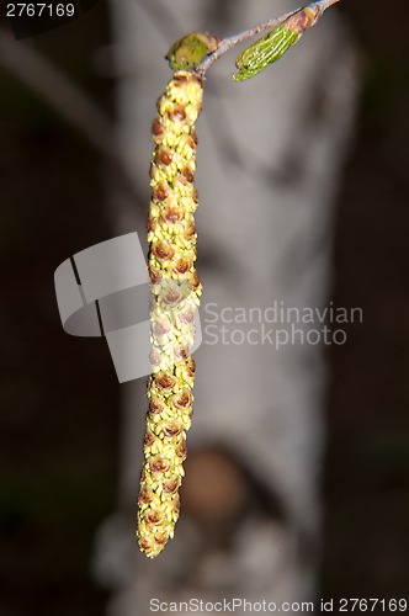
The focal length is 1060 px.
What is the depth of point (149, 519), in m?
0.169
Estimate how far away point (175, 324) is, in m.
0.155
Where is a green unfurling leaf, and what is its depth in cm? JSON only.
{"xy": [265, 52], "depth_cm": 14.1}
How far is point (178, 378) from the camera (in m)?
0.160
